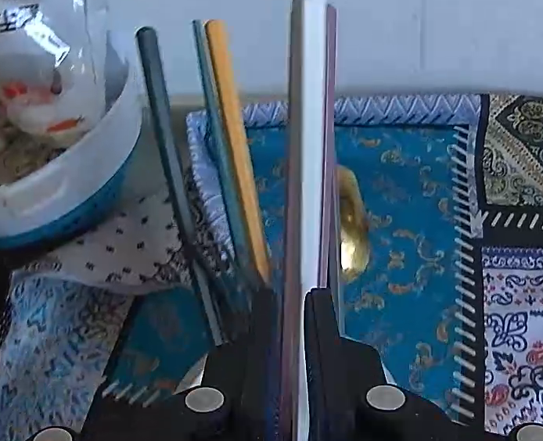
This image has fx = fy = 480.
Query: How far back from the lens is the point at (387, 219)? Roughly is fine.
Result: Around 34 centimeters
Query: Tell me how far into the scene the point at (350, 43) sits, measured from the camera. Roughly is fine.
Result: Around 34 centimeters
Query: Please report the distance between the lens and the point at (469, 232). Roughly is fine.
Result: Around 32 centimeters
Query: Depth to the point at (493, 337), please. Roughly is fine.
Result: Around 27 centimeters
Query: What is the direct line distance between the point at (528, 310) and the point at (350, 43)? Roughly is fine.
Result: Around 23 centimeters
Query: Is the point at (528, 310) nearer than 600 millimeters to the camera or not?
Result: Yes
